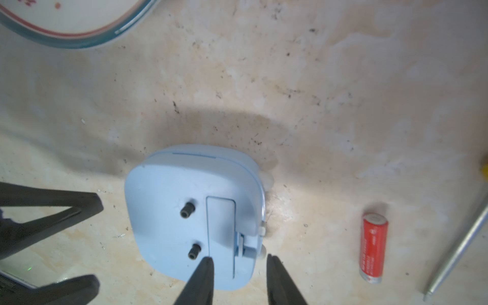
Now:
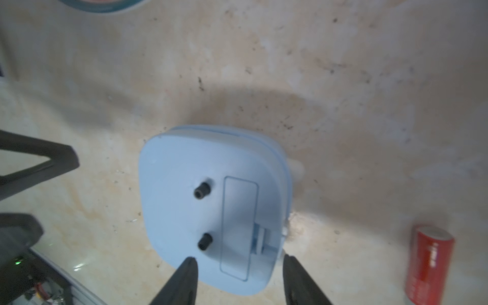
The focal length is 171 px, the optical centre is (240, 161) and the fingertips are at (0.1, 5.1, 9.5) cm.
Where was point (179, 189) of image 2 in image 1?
[166, 210]
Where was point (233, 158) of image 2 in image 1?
[212, 181]
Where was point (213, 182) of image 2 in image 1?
[196, 201]
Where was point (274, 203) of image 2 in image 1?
[250, 215]
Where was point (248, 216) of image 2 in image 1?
[229, 228]
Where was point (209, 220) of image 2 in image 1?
[196, 233]
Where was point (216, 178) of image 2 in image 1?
[198, 198]
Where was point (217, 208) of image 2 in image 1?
[202, 223]
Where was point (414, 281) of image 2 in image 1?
[364, 256]
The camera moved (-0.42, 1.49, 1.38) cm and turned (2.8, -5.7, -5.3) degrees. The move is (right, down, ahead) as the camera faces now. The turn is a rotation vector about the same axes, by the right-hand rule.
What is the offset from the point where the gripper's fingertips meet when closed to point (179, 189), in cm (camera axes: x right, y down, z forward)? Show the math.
Same point in image 1: (166, 210)
Lens distortion: small, but non-square pixels can throw off triangulation
Depth by eye ≈ 9.5 cm
Right of the camera ≈ -3.4 cm
Down from the camera ≈ 1.4 cm
From the fingertips = (right, down, depth) − fingertips = (-3.4, 1.4, 9.5) − (0.1, 5.1, 9.5) = (-3.5, -3.7, 0.0) cm
If I closed now, would that point be between the fingertips? no
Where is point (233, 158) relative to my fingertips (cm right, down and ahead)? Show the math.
Same point in image 1: (212, 181)
Lens distortion: small, but non-square pixels can throw off triangulation
Depth by eye ≈ 7.9 cm
Right of the camera = (x − centre x) × depth / focal length = (233 − 240) × 7.9 / 171 = -0.3 cm
Down from the camera = (y − centre y) × depth / focal length = (158 − 161) × 7.9 / 171 = -0.1 cm
From the fingertips = (right, down, depth) − fingertips = (-0.3, -0.1, 7.9) − (0.1, 5.1, 9.5) = (-0.4, -5.2, -1.6) cm
If I closed now, would that point be between the fingertips? no
